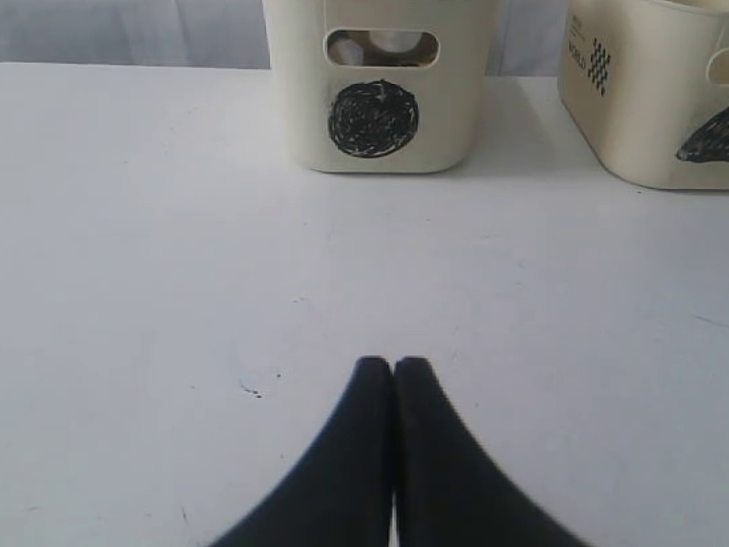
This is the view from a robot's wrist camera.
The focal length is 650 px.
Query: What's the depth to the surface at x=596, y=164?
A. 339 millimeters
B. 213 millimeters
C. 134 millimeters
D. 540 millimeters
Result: D
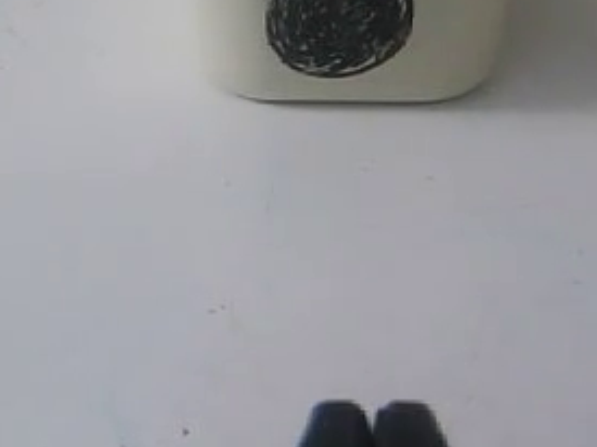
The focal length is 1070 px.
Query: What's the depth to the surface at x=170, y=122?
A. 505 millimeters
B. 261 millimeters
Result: A
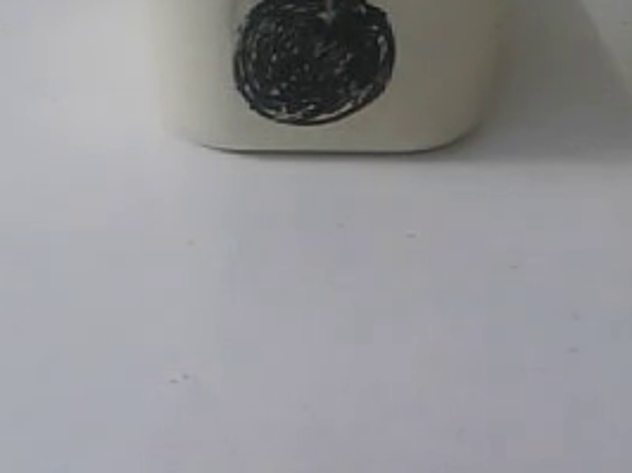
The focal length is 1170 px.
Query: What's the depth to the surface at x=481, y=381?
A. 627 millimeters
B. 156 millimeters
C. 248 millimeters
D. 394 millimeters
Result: D
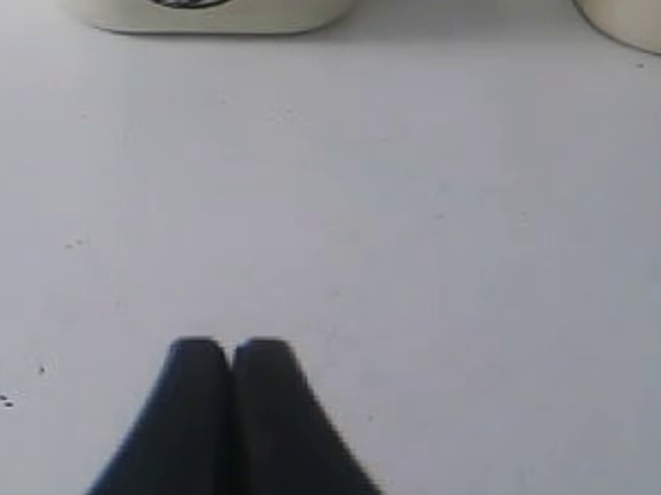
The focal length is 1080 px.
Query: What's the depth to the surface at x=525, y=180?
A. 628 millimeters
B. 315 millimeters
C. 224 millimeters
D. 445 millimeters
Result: D
